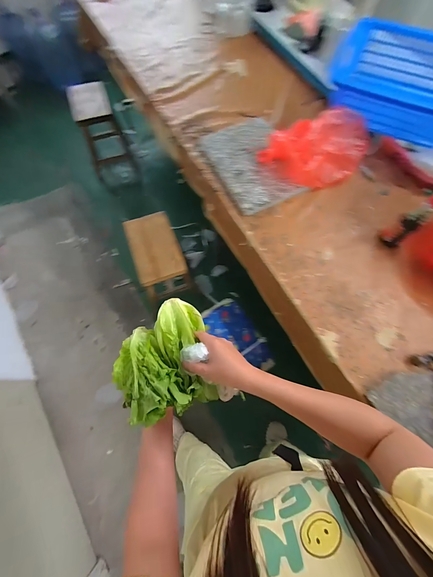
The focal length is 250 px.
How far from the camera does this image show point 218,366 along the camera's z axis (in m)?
0.40

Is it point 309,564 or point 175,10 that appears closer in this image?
point 309,564

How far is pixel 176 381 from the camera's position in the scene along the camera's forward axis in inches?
16.65

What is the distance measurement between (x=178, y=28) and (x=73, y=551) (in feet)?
8.52

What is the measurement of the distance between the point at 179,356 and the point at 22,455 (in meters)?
1.20

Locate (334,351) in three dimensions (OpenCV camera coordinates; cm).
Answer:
(34.8, 18.6, 73.1)

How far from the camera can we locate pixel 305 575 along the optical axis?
210 millimetres

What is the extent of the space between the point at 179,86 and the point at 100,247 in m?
1.07

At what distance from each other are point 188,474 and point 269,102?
59.64 inches

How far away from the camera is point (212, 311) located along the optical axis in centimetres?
102.0

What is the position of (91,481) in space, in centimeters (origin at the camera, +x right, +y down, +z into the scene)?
(-60.3, 93.5, 120.4)

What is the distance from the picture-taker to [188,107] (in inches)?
45.34

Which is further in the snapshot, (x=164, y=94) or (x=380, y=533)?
(x=164, y=94)

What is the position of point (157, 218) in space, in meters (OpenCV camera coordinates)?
(-0.262, -0.309, 1.099)

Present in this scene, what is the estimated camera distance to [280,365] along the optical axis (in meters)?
1.49

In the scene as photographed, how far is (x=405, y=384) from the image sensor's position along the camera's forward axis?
0.68m

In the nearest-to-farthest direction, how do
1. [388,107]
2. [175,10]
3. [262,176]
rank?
[262,176] → [388,107] → [175,10]

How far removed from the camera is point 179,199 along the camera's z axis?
177.5 cm

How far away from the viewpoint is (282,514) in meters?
0.27

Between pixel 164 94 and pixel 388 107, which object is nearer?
pixel 388 107

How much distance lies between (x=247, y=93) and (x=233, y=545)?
152.0 cm

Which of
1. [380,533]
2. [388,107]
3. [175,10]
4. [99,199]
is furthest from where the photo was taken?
[99,199]

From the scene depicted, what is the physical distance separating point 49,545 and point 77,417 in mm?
481
